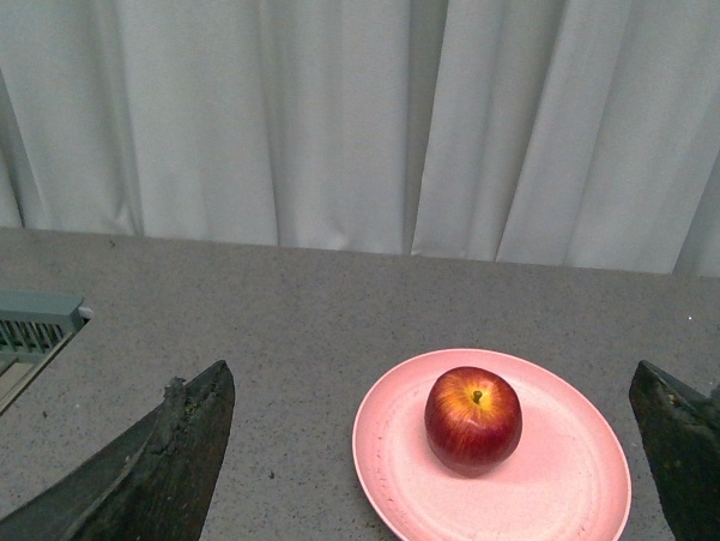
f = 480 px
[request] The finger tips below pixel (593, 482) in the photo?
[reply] no
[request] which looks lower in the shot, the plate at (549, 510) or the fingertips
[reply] the plate at (549, 510)
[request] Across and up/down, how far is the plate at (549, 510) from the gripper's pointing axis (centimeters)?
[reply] right: 12.1cm, down: 27.0cm
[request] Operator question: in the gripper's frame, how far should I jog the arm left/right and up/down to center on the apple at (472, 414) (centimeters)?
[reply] right: 5.9cm, down: 19.8cm
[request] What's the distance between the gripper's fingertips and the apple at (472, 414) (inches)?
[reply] approx. 11.0in
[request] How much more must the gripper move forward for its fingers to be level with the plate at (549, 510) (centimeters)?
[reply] approx. 15.7cm
